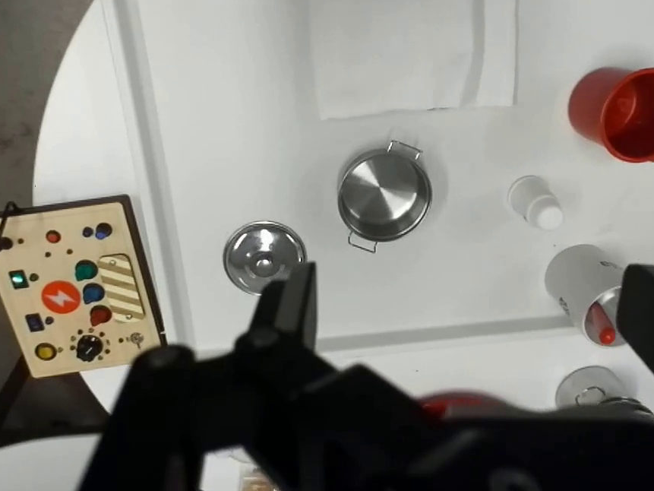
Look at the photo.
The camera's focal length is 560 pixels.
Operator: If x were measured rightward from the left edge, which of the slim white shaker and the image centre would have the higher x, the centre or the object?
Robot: the object
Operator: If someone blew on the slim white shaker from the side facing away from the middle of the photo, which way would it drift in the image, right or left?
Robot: left
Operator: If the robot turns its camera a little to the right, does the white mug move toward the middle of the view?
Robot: yes
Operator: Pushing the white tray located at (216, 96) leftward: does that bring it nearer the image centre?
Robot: no
